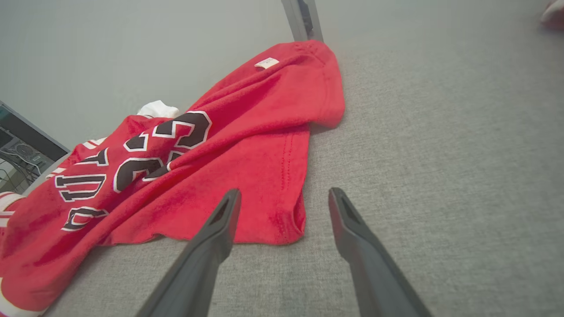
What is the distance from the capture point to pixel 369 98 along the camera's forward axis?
18.5cm

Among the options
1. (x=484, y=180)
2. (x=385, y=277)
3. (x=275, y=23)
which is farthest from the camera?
(x=275, y=23)

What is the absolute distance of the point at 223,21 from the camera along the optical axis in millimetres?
523

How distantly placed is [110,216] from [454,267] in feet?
0.76

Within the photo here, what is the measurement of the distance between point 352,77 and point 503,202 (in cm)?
16.1

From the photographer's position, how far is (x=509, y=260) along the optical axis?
0.284ft

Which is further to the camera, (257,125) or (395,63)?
(395,63)

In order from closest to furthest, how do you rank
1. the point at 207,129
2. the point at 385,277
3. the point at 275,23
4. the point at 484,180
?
1. the point at 385,277
2. the point at 484,180
3. the point at 207,129
4. the point at 275,23

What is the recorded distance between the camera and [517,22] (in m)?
0.19

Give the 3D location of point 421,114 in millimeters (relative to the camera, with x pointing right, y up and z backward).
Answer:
(101, 31, -154)

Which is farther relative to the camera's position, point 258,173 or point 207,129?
point 207,129

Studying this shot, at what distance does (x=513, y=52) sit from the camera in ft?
0.54

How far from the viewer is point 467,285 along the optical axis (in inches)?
3.43

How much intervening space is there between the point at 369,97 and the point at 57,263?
0.966ft

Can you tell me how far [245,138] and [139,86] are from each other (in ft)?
2.15

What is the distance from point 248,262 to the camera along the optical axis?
0.420 feet

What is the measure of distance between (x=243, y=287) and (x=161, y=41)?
64.7cm

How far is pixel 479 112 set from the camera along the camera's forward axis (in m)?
0.14

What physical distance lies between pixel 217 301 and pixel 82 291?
0.431 ft

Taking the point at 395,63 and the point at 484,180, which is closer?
the point at 484,180

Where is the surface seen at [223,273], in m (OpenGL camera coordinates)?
(-0.034, -0.069, -0.129)

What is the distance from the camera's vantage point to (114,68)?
614mm

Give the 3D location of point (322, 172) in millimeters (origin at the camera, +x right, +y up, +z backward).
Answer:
(29, -10, -149)
